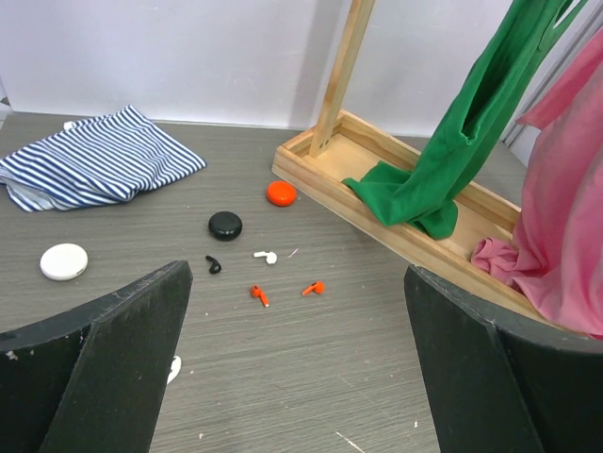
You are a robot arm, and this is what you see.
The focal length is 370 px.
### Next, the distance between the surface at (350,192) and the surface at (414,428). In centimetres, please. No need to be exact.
34

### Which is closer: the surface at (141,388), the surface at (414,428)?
surface at (141,388)

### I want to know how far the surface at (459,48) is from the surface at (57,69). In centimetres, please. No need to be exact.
77

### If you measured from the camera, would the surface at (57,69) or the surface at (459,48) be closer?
surface at (57,69)

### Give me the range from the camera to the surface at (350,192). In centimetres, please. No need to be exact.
60

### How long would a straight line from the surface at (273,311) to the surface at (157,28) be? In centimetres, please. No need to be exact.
50

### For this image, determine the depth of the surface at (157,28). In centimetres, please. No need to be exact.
61

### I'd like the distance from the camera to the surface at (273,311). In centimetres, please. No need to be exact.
48

